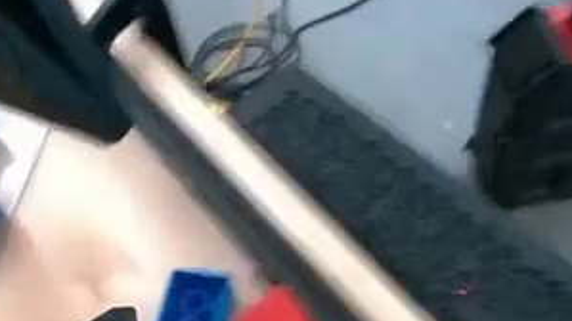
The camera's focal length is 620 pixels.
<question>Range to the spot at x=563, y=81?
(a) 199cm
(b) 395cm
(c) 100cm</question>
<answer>(c)</answer>
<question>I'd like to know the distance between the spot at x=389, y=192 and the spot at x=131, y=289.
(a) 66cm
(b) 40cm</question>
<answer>(b)</answer>
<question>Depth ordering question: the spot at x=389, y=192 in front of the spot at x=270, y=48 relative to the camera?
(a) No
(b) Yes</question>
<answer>(b)</answer>
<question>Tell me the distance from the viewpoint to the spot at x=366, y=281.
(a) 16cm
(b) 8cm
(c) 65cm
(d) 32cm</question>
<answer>(d)</answer>
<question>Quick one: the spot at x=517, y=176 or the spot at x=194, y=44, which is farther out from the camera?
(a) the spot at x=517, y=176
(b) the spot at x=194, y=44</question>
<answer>(b)</answer>
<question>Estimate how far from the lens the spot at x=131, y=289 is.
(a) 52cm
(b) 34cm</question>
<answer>(b)</answer>
